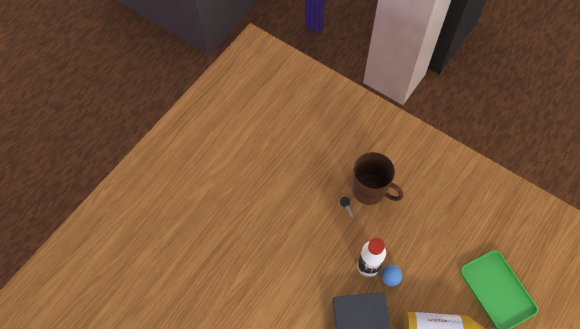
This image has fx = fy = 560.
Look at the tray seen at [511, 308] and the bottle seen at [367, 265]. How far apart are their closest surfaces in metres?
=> 0.166 meters.
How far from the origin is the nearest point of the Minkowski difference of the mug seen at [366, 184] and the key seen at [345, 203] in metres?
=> 0.014 meters.
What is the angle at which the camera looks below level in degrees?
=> 64°.
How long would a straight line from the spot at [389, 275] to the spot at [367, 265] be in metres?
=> 0.060 meters.
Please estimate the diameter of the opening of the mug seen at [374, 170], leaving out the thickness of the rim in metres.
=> 0.083 meters.
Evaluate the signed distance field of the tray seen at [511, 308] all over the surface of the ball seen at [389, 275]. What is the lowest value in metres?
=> 0.124 meters.
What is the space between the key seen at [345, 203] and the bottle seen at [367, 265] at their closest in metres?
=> 0.088 meters.
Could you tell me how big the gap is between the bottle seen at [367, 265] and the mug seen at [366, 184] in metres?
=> 0.110 meters.
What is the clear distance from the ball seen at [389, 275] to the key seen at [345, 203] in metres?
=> 0.131 meters.
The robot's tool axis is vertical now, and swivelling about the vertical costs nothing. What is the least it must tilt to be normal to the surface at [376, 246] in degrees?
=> 0°.
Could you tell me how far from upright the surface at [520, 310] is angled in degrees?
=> 90°.
